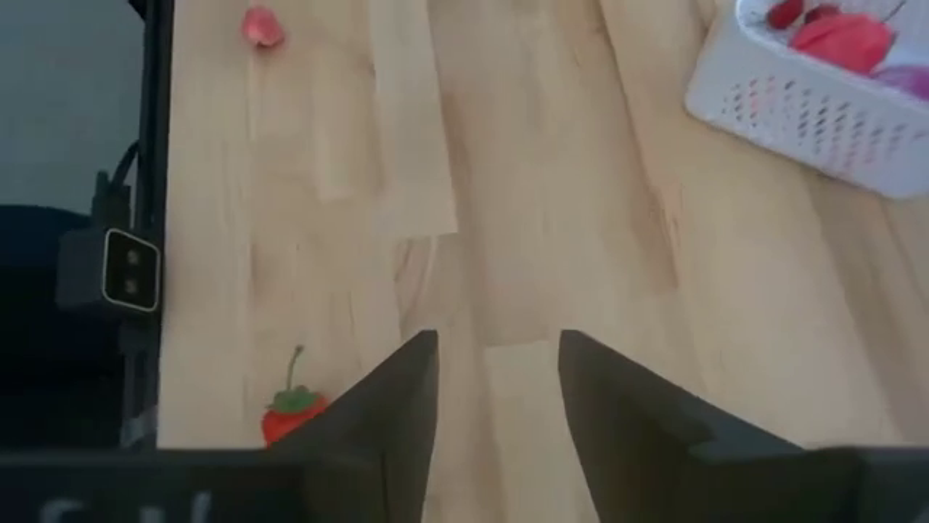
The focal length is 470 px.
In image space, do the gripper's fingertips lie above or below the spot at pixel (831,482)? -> above
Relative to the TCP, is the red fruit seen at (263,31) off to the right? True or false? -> false
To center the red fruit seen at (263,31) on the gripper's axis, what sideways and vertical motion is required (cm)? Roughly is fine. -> left 15 cm, up 10 cm
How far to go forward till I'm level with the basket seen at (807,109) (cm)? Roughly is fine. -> approx. 21 cm
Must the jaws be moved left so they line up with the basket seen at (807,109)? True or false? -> false
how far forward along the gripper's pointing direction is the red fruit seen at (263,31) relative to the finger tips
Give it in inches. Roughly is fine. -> approx. 11 in
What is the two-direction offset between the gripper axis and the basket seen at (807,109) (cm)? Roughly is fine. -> right 20 cm, up 4 cm
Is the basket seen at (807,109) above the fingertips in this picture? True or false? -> true
